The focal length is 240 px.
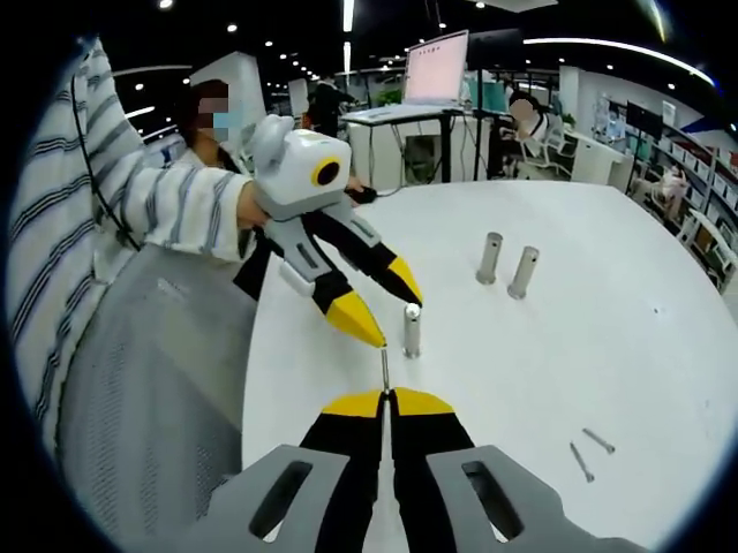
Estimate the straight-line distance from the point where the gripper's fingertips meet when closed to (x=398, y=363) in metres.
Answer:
0.098

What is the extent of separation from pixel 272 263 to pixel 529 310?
36.6 cm

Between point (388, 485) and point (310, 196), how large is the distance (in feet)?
0.772

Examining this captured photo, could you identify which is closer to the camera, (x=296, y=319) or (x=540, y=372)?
(x=540, y=372)

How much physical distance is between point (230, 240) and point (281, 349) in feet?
0.420

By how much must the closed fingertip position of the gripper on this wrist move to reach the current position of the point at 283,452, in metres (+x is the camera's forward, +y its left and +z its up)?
(-0.073, 0.031, 0.014)

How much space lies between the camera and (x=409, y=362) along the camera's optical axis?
0.222 metres

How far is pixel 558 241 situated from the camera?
339 millimetres

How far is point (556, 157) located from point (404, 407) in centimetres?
379.4

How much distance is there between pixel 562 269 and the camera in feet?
0.953

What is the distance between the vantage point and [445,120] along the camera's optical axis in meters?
0.640

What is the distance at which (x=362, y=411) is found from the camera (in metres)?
0.084

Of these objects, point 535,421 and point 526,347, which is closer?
point 535,421

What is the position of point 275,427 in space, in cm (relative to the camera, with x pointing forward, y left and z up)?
(17.8, 9.6, -13.2)

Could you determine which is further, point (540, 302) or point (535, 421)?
point (540, 302)

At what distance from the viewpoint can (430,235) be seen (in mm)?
372

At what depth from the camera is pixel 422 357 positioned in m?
0.224

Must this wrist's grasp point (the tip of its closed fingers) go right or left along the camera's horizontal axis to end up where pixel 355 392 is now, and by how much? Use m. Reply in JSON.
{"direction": "left", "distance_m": 0.027}

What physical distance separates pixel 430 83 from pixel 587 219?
557mm

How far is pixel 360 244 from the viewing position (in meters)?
0.217

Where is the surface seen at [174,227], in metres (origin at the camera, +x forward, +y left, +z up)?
(0.185, 0.218, 0.058)

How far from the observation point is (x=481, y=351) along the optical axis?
0.220 m

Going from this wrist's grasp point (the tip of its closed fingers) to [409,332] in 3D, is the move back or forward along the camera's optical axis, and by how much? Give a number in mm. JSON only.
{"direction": "forward", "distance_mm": 73}

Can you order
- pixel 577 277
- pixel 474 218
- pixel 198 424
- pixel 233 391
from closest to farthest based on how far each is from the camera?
pixel 198 424 < pixel 233 391 < pixel 577 277 < pixel 474 218

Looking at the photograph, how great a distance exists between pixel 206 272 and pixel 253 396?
16.0cm

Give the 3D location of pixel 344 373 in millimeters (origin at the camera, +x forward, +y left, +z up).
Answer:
(218, 35, -87)

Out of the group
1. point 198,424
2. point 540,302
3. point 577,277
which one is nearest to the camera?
point 198,424
